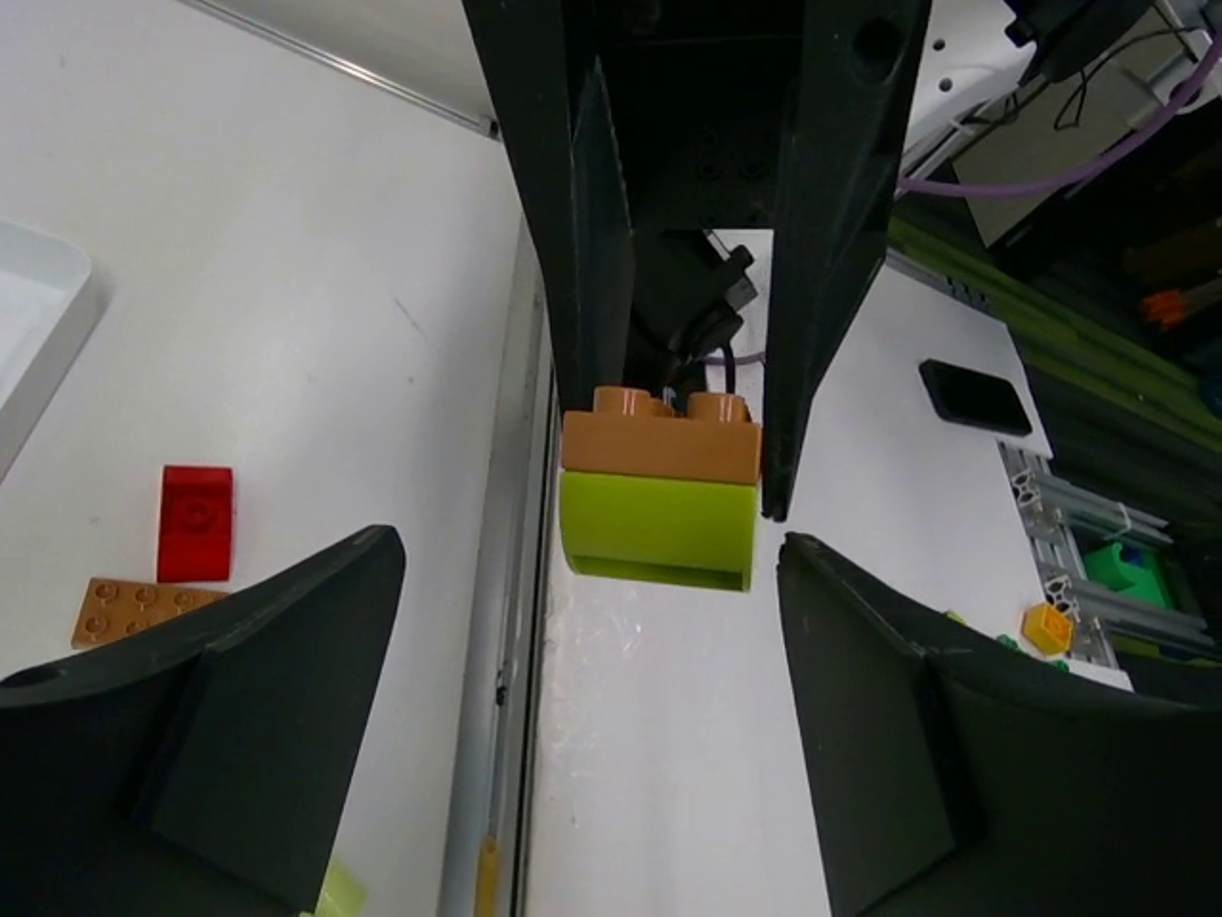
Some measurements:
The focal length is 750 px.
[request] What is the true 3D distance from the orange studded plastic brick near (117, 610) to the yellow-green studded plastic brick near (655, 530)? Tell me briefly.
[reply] Best guess: 327mm.
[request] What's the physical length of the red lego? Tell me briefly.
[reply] 57mm, roughly.
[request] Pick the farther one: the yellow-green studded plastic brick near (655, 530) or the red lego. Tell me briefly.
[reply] The red lego is farther.
